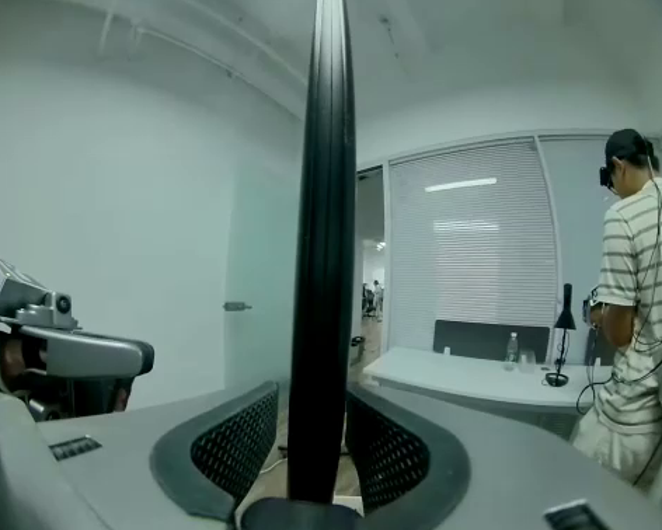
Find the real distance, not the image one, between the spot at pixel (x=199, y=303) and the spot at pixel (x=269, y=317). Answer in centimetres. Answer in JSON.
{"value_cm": 64.9}

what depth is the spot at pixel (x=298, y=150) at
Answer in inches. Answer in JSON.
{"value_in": 87.5}

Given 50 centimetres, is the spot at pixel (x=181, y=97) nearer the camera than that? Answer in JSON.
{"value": false}

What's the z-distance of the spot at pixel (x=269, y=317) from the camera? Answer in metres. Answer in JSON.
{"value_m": 1.820}

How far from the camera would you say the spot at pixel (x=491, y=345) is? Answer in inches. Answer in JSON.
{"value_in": 45.8}

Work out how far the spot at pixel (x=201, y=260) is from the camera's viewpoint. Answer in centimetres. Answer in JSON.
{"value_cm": 137.5}

